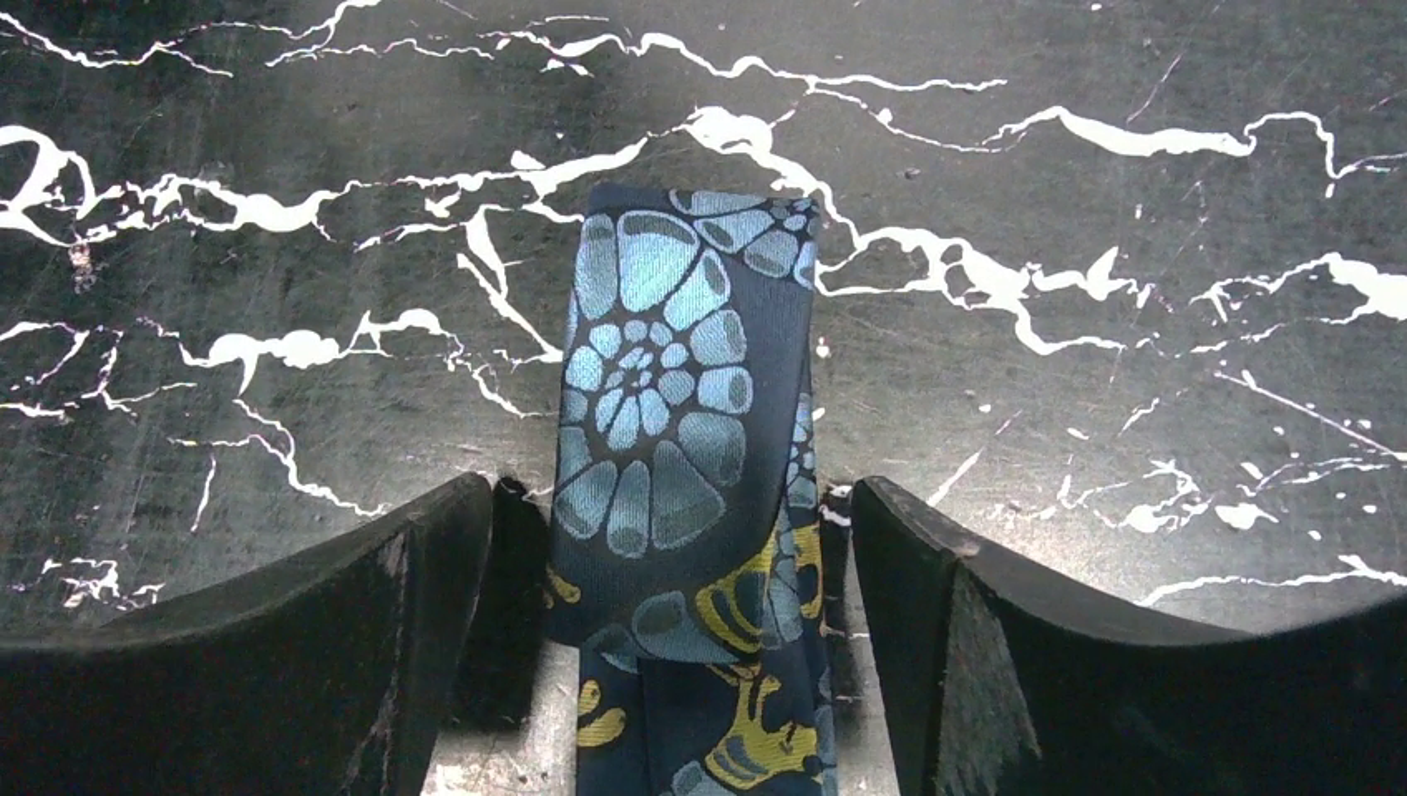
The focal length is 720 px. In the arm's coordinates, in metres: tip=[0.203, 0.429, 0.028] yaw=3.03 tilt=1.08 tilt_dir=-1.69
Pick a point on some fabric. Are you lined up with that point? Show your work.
Fabric: pixel (686, 539)
Going straight down, the gripper lands at: (666, 490)
Gap right in the picture ≈ 0.003 m
Gap up in the picture ≈ -0.011 m
Picture right, in the arm's axes = (cos(yaw), sin(yaw)) = (cos(3.03), sin(3.03)) = (-0.994, 0.111)
Picture up, in the arm's axes = (-sin(yaw), cos(yaw)) = (-0.111, -0.994)
Move = gap right × picture right + gap up × picture up = 0.003 × (-0.994, 0.111) + (-0.011) × (-0.111, -0.994) = (-0.002, 0.011) m
New position = tip + move = (0.203, 0.429) + (-0.002, 0.011) = (0.201, 0.440) m
Distance to move = √((-0.002)² + 0.011²) = 0.011 m
Lined up (within 0.02 m)? 0.011 < 0.02, so yes
